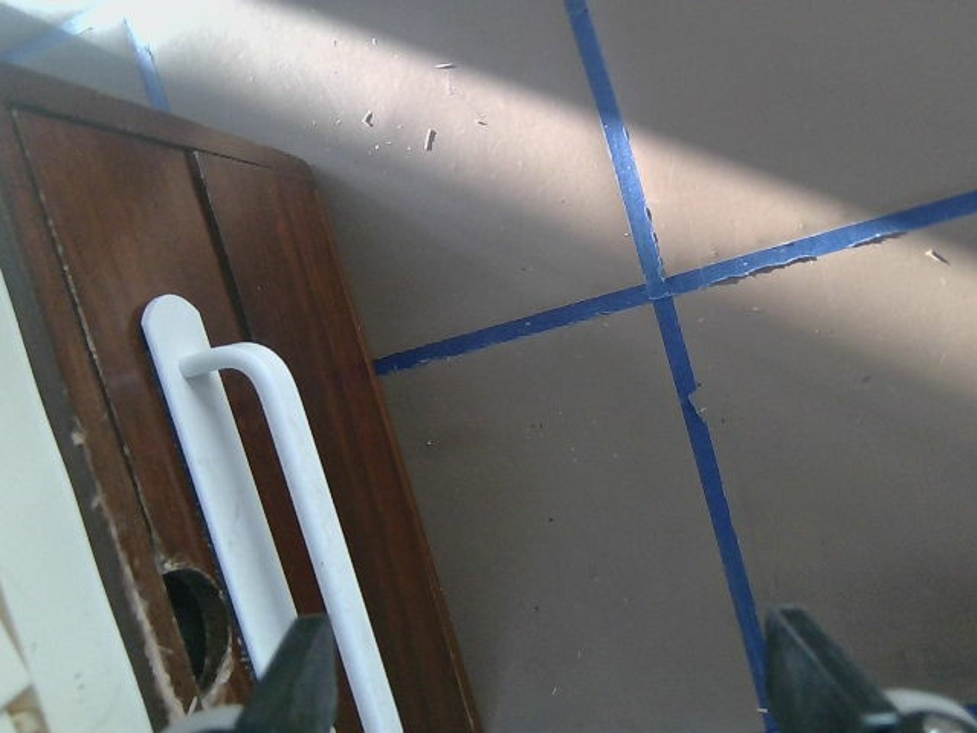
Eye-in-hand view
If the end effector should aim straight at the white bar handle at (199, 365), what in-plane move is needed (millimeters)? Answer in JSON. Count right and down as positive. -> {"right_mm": -106, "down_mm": -52}
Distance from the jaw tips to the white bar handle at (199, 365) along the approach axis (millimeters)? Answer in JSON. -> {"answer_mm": 71}
